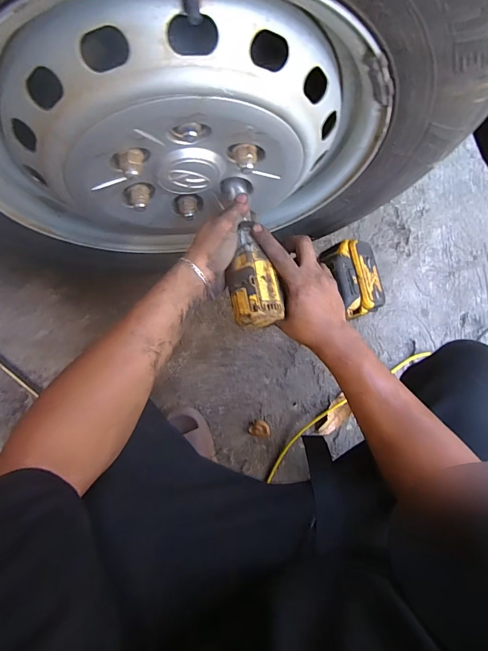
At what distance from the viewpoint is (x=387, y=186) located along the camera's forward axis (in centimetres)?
48.5

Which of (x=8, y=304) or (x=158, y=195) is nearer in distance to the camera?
(x=158, y=195)

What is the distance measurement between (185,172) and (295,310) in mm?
201

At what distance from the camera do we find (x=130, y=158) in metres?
0.362

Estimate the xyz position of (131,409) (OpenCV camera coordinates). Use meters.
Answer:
(-0.108, 0.081, 0.349)

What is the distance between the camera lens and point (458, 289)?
0.772 metres

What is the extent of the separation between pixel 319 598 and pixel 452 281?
692mm

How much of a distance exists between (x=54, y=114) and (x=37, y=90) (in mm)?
19

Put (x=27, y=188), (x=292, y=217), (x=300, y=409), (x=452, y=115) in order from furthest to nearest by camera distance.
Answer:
(x=300, y=409) → (x=292, y=217) → (x=27, y=188) → (x=452, y=115)

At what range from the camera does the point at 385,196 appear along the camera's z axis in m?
0.516

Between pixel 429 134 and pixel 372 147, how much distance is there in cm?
6.0

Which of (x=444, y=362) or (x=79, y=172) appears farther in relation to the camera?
(x=444, y=362)

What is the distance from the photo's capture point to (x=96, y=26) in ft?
0.829

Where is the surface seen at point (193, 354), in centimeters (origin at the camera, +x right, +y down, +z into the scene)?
(-11.1, 6.3, 79.4)

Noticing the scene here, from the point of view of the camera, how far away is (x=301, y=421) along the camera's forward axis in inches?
30.56

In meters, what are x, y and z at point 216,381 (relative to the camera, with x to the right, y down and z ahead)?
(-0.060, 0.123, 0.793)

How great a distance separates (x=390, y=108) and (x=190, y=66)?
199 millimetres

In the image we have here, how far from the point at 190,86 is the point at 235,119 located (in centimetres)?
5.3

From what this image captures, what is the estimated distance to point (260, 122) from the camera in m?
0.331

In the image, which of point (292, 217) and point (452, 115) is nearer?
point (452, 115)

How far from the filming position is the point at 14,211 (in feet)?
1.409

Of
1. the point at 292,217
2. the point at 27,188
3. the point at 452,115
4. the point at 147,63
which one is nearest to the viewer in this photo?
the point at 147,63

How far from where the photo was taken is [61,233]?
50.4 cm
